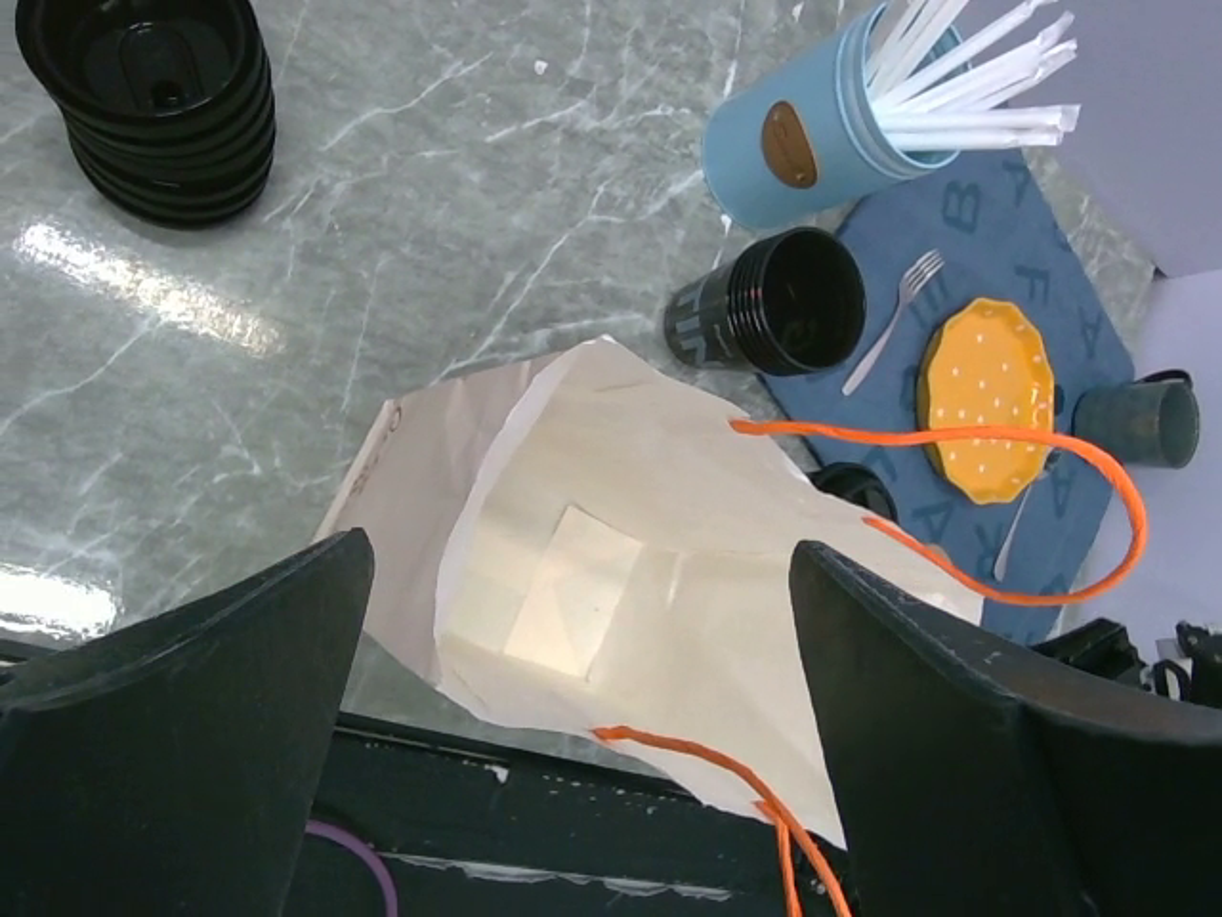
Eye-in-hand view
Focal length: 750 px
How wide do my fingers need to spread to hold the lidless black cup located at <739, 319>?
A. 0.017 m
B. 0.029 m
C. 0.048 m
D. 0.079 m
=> D.
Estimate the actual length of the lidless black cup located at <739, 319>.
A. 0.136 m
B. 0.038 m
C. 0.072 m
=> A.
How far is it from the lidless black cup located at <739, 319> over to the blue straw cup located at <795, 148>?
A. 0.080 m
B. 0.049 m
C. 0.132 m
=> C.
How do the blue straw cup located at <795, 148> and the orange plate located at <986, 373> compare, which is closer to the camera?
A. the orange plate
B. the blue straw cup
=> B.
